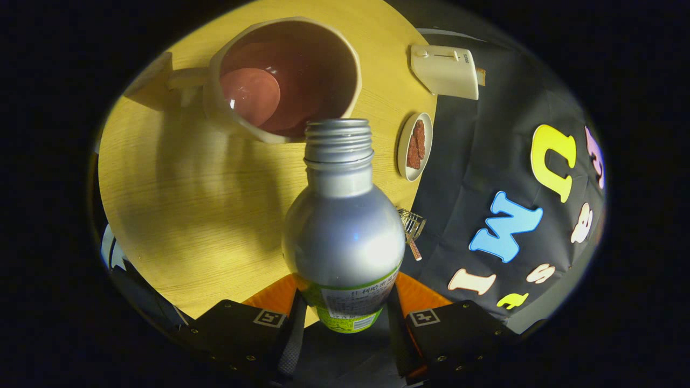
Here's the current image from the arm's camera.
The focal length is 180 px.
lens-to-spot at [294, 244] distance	7.5 centimeters
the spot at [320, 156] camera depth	6.8 centimeters
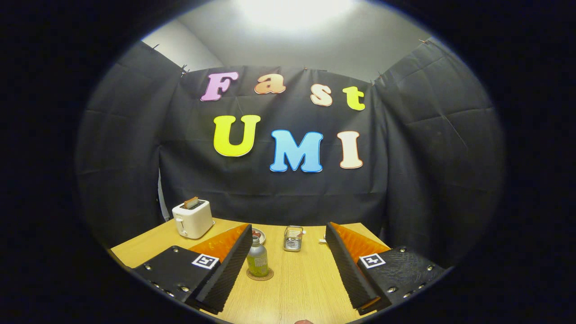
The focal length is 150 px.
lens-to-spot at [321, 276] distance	35.5 centimeters
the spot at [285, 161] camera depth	91.6 centimeters
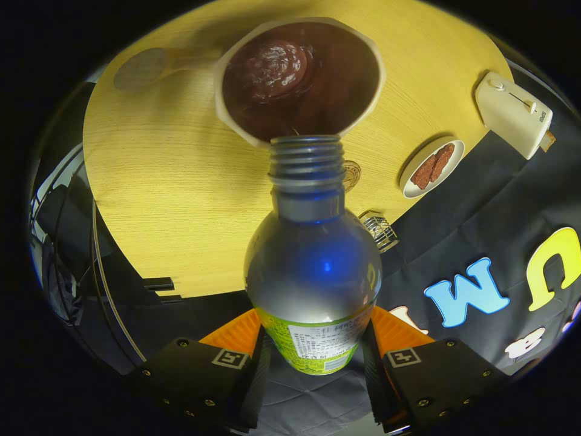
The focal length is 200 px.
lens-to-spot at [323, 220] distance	7.4 centimeters
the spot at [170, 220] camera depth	28.8 centimeters
